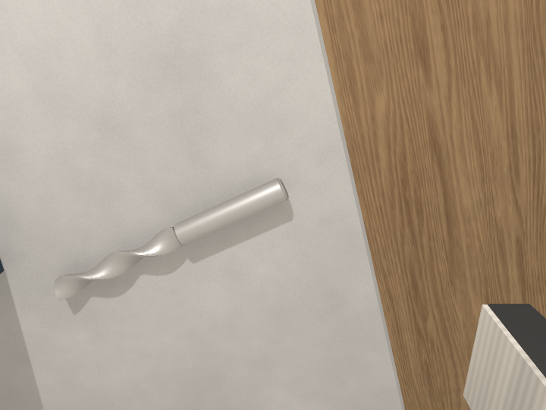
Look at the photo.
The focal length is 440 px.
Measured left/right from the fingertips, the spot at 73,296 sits 4 in to the left.
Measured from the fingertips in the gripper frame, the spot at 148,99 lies 2 in to the left, 1 in up and 5 in forward.
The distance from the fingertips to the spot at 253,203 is 5 in.
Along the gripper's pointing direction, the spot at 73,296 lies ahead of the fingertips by 5 in.
